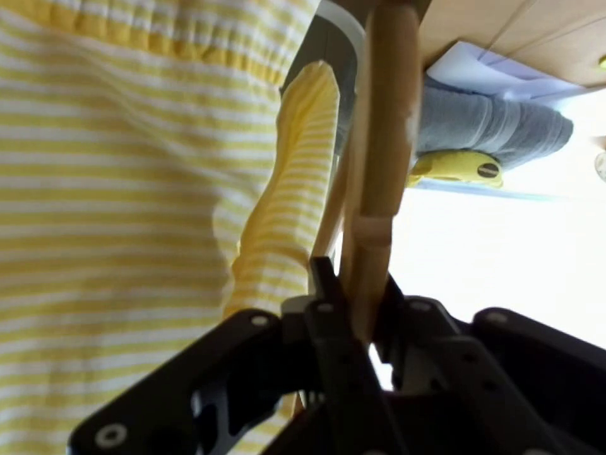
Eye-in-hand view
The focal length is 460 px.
**Question:** what depth is point (486, 150) at
(Unit: meters) Number only.
**Answer:** 0.832

**Question:** What's the range from the camera to point (603, 370) (meters)? Number only.
**Answer:** 0.104

**Question:** is point (591, 78) nearer to camera compared to point (403, 420)
**Answer:** no

**Question:** How far is point (358, 289) from me, looking through this camera (meters)? Number only.
**Answer:** 0.139

**Question:** depth of point (481, 389)
(Unit: meters) Number only.
**Answer:** 0.090

**Question:** Checking: how far is point (499, 148) from my camera right now (meters)? Number only.
**Answer:** 0.825

**Question:** Can you estimate how far point (486, 150) is from point (499, 148) (meters)? Number only.
**Answer:** 0.021

